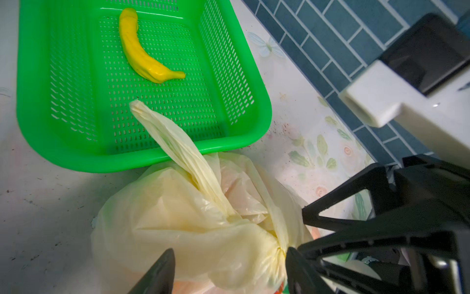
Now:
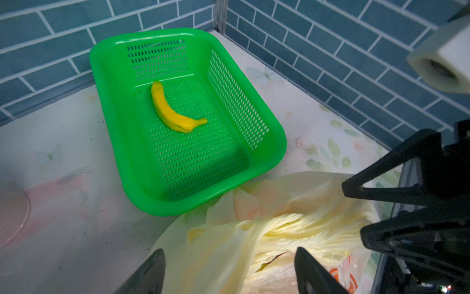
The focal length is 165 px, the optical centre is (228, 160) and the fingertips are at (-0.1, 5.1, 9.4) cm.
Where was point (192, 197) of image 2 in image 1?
[136, 153]
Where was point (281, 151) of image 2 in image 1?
[262, 128]
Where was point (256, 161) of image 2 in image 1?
[233, 138]
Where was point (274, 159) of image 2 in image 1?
[253, 136]
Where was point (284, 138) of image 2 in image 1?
[269, 115]
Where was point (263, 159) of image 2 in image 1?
[240, 135]
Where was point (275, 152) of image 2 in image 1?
[256, 129]
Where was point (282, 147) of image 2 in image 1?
[265, 124]
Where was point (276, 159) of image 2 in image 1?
[255, 136]
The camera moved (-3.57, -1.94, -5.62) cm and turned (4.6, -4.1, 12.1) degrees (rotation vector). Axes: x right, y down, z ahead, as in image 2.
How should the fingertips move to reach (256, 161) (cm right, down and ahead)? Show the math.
Match in image 1: (233, 138)
Lens distortion: small
Without the rotation = (233, 138) rotated by (-4.6, 4.1, -12.1) degrees = (241, 149)
Shift in x = 241 - 256 = -15 px
Pixels from centre = 241 - 228 = 13 px
Depth = (focal length * move right - pixels from centre * move ahead) / shift = (165 * (-3.57) - 13 * (-5.62)) / (-15) = (-589.05 - (-73.06)) / (-15) = -515.99 / (-15) = 34.4 cm
Right of the camera = (x - centre x) * depth / focal length = (256 - 228) * 34.4 / 165 = 5.8 cm
Down from the camera = (y - centre y) * depth / focal length = (161 - 160) * 34.4 / 165 = 0.2 cm
From the fingertips = (right, down, depth) - fingertips = (5.8, 0.2, 34.4) - (-0.1, 5.1, 9.4) = (5.9, -4.9, 25.0) cm
Would closing now pinch that exact spot? no
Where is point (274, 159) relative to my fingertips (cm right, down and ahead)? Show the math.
Match in image 1: (253, 136)
Lens distortion: small
Without the rotation = (253, 136) rotated by (-4.6, 4.1, -12.1) degrees = (261, 143)
Shift in y = 143 - 159 = -16 px
Pixels from centre = 143 - 160 = -17 px
Depth = (focal length * move down - pixels from centre * move ahead) / shift = (165 * (-1.94) - (-17) * (-5.62)) / (-16) = (-320.1 - 95.54) / (-16) = -415.64 / (-16) = 26.0 cm
Right of the camera = (x - centre x) * depth / focal length = (274 - 228) * 26.0 / 165 = 7.2 cm
Down from the camera = (y - centre y) * depth / focal length = (159 - 160) * 26.0 / 165 = -0.2 cm
From the fingertips = (right, down, depth) - fingertips = (7.2, -0.2, 26.0) - (-0.1, 5.1, 9.4) = (7.3, -5.3, 16.6) cm
Would closing now pinch that exact spot? no
